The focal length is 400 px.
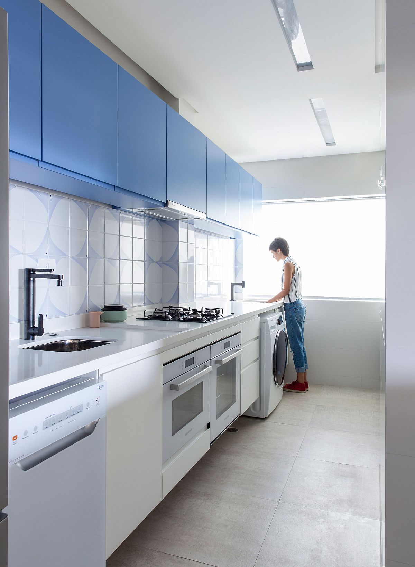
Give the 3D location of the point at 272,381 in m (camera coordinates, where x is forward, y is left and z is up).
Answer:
(3.46, -0.56, -0.84)

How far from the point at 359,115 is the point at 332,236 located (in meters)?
1.53

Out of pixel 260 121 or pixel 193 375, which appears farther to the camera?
pixel 260 121

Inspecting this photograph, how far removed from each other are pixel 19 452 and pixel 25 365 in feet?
1.09

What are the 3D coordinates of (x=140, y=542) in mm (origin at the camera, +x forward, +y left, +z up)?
(1780, 297, -1142)

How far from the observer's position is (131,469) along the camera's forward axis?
5.15 ft

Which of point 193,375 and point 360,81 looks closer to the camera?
point 193,375

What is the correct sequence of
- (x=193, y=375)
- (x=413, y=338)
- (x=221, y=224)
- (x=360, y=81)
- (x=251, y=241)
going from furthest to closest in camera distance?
(x=251, y=241), (x=221, y=224), (x=360, y=81), (x=193, y=375), (x=413, y=338)

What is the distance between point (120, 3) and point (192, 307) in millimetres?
1964

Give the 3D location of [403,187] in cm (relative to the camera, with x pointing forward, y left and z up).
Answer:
(135, -66, 32)

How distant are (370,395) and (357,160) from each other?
8.17ft

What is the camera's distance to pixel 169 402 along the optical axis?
6.19ft

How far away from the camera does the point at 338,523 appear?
1925 mm

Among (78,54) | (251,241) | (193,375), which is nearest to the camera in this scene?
(78,54)

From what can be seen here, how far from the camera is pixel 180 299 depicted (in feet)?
10.2

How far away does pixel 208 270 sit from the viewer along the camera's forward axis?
13.2ft

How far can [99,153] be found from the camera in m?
1.78

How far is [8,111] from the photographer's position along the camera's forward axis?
771mm

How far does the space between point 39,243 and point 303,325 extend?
310 centimetres

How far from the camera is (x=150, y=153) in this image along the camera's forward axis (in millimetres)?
2227

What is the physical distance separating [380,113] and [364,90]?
0.71 feet

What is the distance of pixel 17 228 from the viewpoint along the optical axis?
5.77ft

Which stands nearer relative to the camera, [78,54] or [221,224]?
[78,54]
